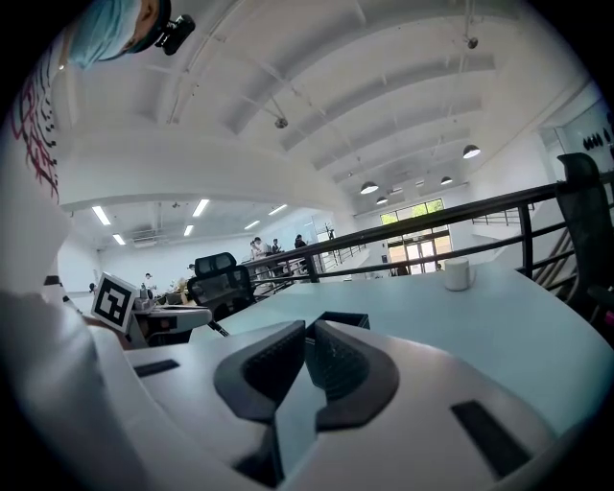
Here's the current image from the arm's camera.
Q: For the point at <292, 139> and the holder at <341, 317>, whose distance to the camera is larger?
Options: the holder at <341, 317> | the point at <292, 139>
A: the point at <292, 139>
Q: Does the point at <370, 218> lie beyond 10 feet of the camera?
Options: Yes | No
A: Yes
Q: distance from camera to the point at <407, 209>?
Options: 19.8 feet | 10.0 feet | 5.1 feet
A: 19.8 feet
